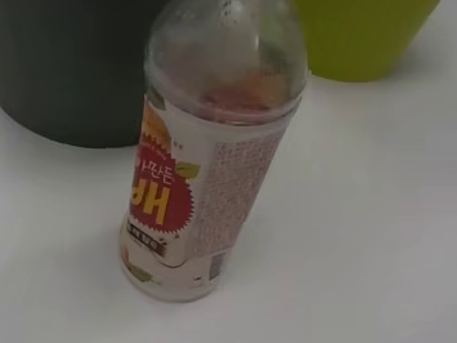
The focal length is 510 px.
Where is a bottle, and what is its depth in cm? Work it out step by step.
Location: (222, 76)
Edges: (147, 78), (299, 100)
Apparent span = √((299 − 147)² + (100 − 78)²) = 154 px
True span ≈ 6.0 cm
Depth = focal length × true span / apparent span = 510 × 6.0 / 154 = 19.9 cm
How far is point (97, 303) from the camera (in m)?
0.29
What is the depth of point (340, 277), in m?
0.34
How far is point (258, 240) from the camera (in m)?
0.34
